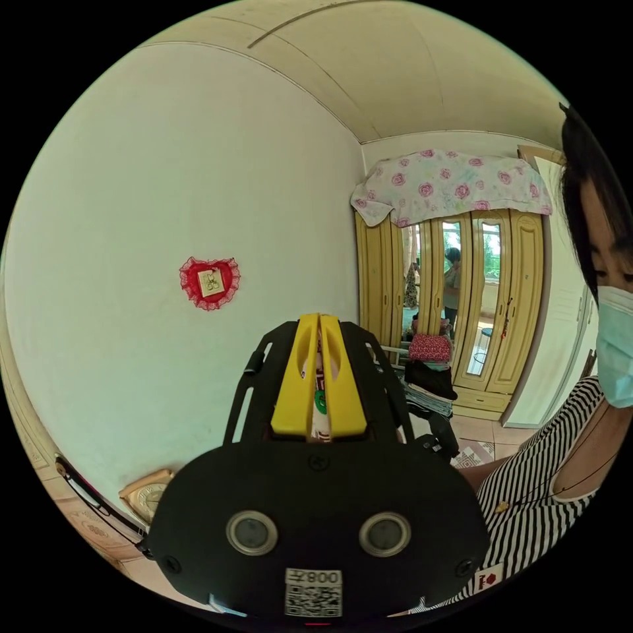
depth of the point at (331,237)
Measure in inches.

64.9 inches from the camera.

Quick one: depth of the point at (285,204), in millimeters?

Maybe 1154 millimeters.

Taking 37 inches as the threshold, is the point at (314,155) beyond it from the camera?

yep

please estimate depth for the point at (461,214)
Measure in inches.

That's 52.5 inches.

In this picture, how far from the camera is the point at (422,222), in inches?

61.3 inches, roughly.

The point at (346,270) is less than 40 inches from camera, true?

nope

